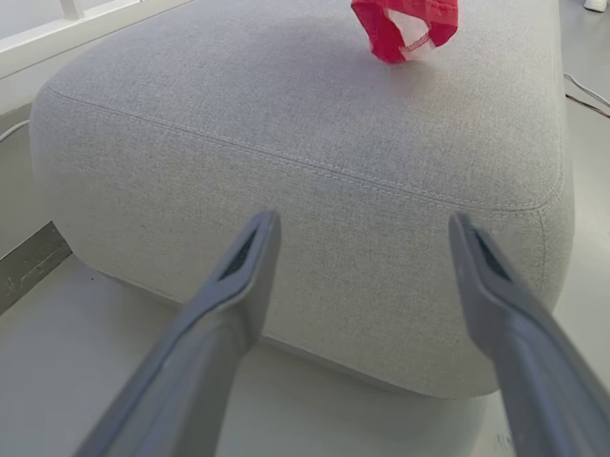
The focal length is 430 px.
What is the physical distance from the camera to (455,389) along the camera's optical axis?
401 millimetres

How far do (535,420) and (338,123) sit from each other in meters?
0.304

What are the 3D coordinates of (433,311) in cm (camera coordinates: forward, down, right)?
(33.9, 6.7, 10.4)

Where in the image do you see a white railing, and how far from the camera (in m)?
(55, 25), 0.696 m

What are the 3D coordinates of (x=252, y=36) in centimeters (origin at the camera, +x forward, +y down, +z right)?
(43.8, -20.1, -5.4)

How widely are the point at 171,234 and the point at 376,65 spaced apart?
0.250m

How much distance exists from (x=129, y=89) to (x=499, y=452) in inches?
21.56

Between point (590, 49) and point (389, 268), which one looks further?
point (590, 49)

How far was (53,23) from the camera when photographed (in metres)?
0.700

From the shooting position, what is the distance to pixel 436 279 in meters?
0.323

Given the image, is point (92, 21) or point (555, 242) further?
point (92, 21)

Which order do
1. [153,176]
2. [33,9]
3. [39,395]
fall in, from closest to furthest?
[153,176], [39,395], [33,9]

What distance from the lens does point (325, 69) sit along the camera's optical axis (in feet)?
1.285

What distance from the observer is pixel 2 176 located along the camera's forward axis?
70.5 centimetres

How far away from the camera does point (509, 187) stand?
307mm

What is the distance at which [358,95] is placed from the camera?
0.364m

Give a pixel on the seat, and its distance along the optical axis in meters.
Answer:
(315,119), 0.351 meters

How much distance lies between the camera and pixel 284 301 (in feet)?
1.313

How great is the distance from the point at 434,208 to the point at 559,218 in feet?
0.340
